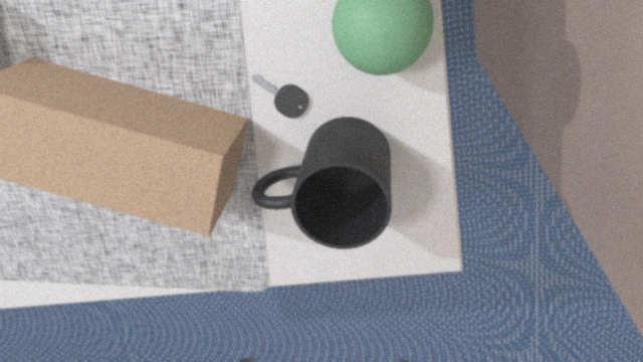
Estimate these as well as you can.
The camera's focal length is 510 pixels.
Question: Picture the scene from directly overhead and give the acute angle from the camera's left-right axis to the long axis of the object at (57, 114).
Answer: roughly 14°

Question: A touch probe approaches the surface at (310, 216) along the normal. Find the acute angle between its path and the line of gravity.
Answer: roughly 90°

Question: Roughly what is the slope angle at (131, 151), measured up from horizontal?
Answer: roughly 0°

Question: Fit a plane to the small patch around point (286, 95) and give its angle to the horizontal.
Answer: roughly 0°

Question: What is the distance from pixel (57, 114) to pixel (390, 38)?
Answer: roughly 229 millimeters

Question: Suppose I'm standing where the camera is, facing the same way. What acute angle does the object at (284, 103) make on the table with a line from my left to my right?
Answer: roughly 33°

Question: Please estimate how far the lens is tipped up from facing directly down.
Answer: roughly 29°

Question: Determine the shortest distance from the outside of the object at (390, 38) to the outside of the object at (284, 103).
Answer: roughly 54 millimeters

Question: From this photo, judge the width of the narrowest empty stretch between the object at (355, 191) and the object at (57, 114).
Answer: roughly 21 millimeters

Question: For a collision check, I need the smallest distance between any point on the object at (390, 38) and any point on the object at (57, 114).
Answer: roughly 100 millimeters

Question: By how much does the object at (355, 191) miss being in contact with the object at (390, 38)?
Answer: roughly 48 millimeters

